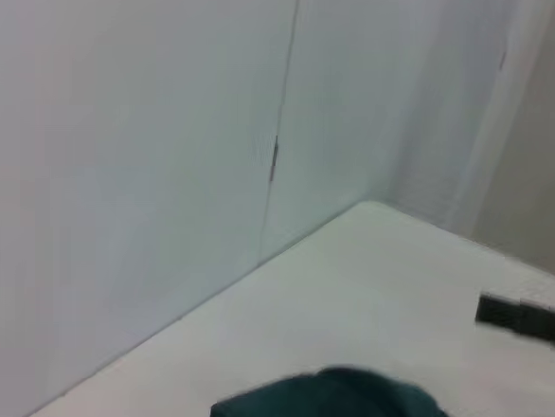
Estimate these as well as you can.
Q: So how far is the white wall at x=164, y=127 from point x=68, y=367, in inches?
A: 7.7 in.
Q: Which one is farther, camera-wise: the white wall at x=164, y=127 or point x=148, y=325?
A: Point x=148, y=325.
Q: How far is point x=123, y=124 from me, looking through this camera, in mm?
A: 374 mm.
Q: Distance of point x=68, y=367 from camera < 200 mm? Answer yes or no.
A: No.
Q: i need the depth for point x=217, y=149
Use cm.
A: 46.7 cm.
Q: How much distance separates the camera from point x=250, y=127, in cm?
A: 49.3 cm.
